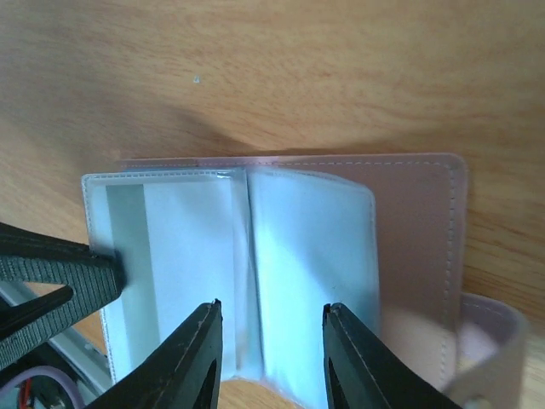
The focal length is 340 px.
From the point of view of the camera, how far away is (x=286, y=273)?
0.404 feet

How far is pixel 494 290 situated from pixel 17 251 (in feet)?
0.485

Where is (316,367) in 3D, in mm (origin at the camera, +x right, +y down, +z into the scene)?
(17, 61, 123)

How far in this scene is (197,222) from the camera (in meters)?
0.127

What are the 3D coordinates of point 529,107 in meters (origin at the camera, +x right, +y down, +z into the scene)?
(0.063, -0.023, 0.080)

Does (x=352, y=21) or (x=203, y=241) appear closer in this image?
(x=352, y=21)

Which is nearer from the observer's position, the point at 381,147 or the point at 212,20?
the point at 381,147

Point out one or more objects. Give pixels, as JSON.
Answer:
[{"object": "empty clear sleeves", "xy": [311, 256]}]

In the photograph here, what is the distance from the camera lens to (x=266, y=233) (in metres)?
0.125

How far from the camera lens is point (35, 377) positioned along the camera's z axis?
308mm

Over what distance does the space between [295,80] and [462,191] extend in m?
0.062

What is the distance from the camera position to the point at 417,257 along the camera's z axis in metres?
0.103

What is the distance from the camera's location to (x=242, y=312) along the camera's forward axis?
13.6 cm

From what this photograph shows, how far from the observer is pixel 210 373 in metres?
0.088

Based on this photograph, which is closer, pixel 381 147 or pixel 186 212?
pixel 381 147

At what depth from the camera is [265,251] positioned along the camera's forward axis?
0.127 meters

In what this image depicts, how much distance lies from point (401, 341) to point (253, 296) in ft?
0.187

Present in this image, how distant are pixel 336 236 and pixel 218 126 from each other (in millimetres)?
65
